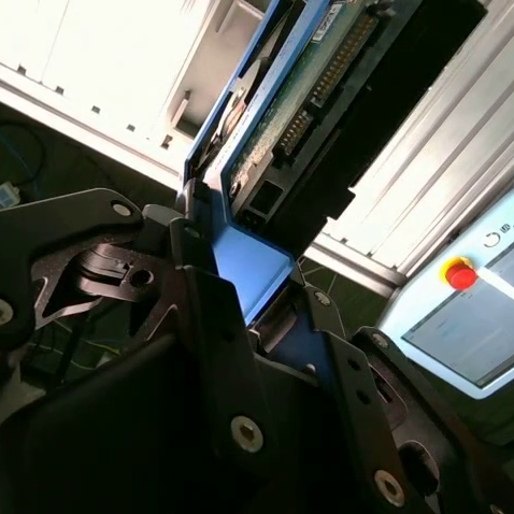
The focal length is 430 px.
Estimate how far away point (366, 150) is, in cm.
11.5
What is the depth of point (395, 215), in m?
0.489
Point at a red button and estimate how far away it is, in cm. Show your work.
Location: (460, 274)
Edges: (451, 267), (470, 286)
Span in the image = sqrt((470 - 451)^2 + (286 - 267)^2) = 27 px
Real span: about 2.9 cm
Depth = focal length * real span / span in the image = 430 * 2.9 / 27 = 46.2 cm
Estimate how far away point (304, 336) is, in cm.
11.2
